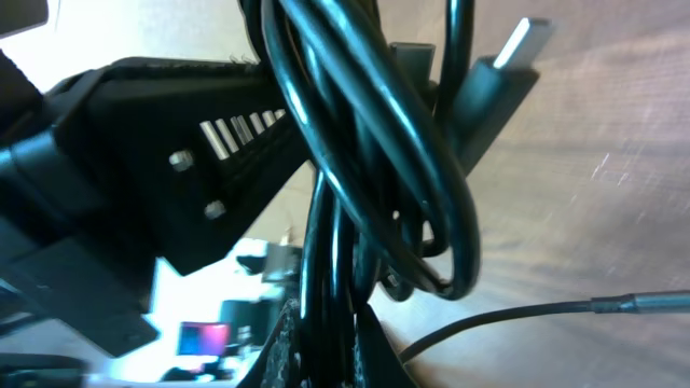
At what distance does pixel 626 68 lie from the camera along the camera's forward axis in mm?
248

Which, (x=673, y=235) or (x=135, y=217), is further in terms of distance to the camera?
(x=673, y=235)

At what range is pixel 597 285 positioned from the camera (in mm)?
244

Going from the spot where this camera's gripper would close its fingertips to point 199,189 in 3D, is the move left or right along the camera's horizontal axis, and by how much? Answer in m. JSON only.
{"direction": "left", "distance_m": 0.044}

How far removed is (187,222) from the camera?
0.361 feet

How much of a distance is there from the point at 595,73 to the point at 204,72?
0.29 m

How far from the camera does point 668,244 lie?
0.21 metres

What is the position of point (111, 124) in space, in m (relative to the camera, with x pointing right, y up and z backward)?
(-0.059, 0.017, -0.088)

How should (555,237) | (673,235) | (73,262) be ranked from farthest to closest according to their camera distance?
(555,237)
(673,235)
(73,262)

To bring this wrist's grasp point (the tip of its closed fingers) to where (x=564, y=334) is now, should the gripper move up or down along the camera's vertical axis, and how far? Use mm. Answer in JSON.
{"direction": "down", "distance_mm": 73}

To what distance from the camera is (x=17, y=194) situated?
7.4 cm

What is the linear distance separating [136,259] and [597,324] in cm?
28.4

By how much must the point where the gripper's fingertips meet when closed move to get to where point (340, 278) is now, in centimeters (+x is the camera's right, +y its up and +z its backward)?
(0.0, 1.5, 1.2)

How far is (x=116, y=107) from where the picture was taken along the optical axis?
88 mm

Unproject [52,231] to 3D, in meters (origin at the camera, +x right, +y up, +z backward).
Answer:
(-0.064, -0.009, -0.077)

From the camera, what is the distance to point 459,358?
37.0 cm

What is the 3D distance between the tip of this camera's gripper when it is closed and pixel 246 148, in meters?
0.07

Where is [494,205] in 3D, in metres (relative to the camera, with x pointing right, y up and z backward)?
(0.155, -0.013, -0.357)

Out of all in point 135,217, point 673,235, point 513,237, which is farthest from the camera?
point 513,237

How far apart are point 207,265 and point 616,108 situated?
291mm

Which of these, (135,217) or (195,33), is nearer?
(135,217)

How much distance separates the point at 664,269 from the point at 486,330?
0.17 meters

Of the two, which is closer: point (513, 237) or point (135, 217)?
point (135, 217)

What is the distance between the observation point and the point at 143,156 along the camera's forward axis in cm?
9.5

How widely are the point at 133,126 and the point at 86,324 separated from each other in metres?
0.05

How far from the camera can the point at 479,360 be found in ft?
1.12
